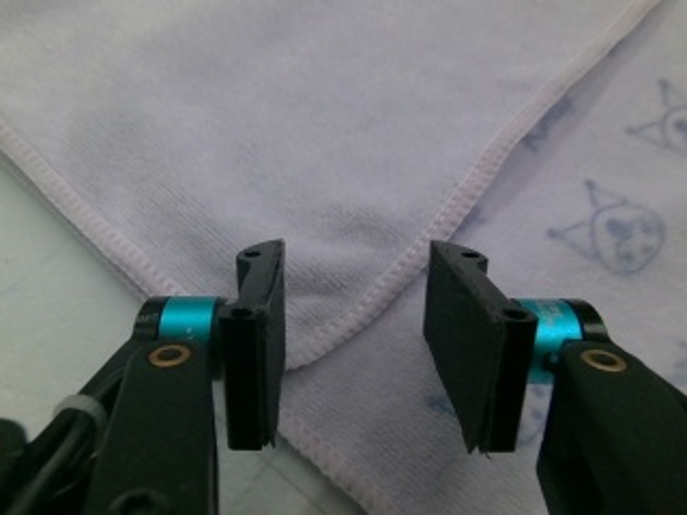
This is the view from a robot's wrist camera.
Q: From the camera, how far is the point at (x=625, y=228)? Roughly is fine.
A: Approximately 131 mm
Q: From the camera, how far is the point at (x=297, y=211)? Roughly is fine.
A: Approximately 113 mm
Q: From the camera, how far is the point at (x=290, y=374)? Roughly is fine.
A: Approximately 103 mm
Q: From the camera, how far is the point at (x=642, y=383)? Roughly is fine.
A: Approximately 65 mm
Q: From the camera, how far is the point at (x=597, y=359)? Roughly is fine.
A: Approximately 70 mm
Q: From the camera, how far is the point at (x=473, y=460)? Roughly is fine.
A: Approximately 103 mm
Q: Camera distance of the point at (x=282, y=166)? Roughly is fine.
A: Approximately 122 mm
